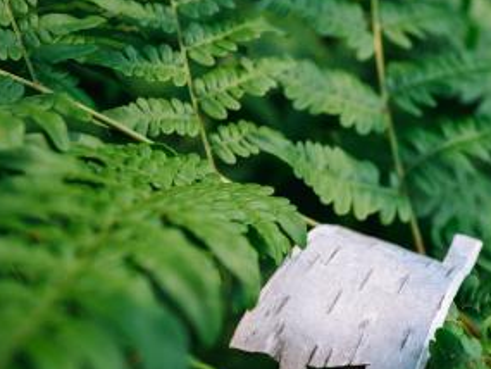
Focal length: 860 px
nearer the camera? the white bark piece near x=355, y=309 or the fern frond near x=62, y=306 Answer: The fern frond is the nearer one.
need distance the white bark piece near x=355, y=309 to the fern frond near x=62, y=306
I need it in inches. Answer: Looks like 4.5 in.
